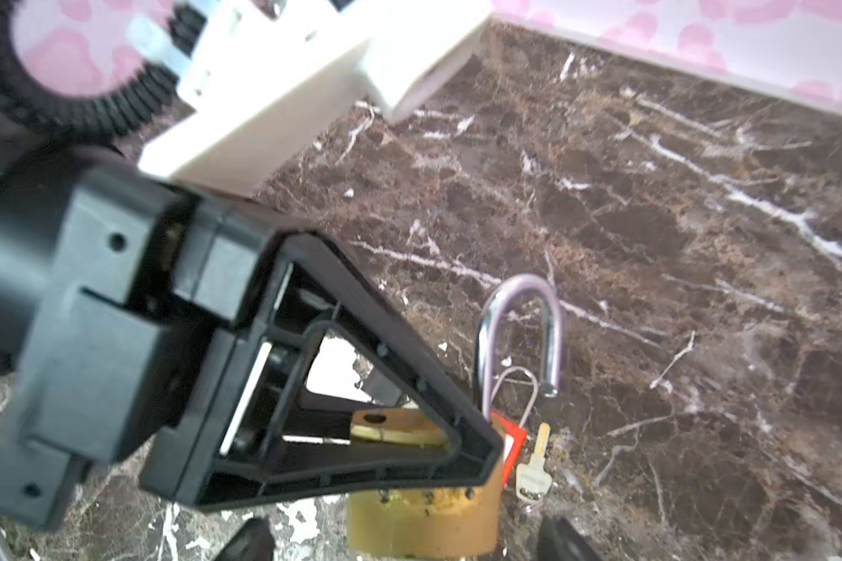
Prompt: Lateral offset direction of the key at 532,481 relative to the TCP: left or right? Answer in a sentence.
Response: Compared with the jaws, the key at 532,481 is off to the right.

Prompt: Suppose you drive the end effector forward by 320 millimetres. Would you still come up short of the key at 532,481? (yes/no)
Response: no

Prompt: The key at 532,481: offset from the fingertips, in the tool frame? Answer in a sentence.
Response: Using the gripper's own axes, the move from the fingertips to the key at 532,481 is 94 millimetres right, 145 millimetres down and 142 millimetres forward.

